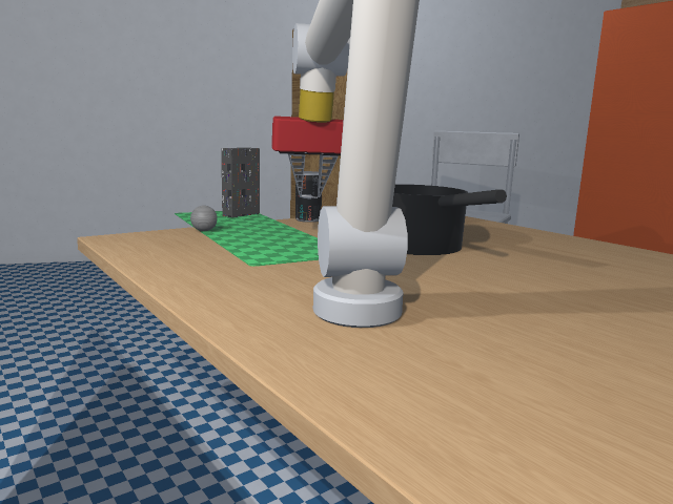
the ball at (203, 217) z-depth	112cm
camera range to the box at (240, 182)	134cm
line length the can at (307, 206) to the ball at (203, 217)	28cm
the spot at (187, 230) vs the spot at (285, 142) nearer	the spot at (285, 142)
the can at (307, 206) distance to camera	131cm
